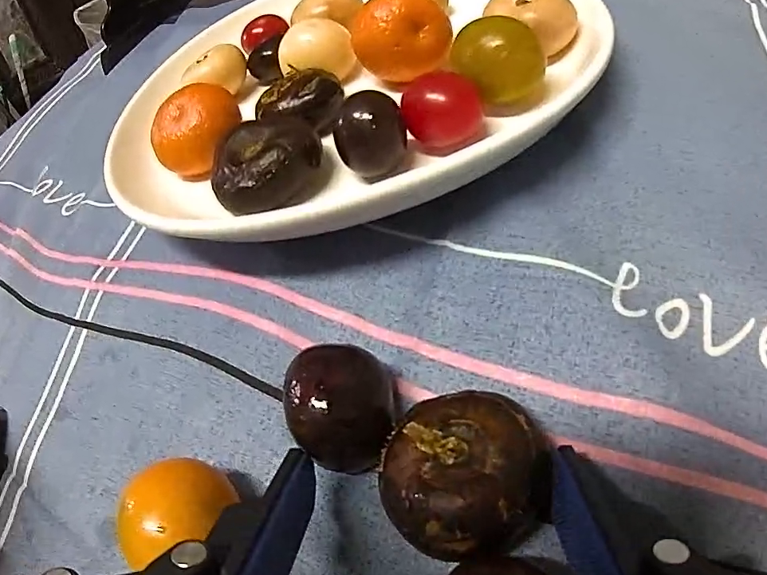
The dark purple fruit at (x=462, y=454) is placed, relative to the plate at (x=143, y=187), to the right in this shot.
With the dark purple fruit at (x=462, y=454) as reference, camera depth of the plate at (x=143, y=187): farther.
Carrying the plate at (x=143, y=187) to the red tomato at (x=440, y=104) means a horizontal move to the right in the frame.
In image terms, the vertical direction the plate at (x=143, y=187) must move to reach the dark purple fruit at (x=462, y=454) is down.
Sliding the dark purple fruit at (x=462, y=454) over to the red tomato at (x=440, y=104) would move it in the image in this vertical direction: up.
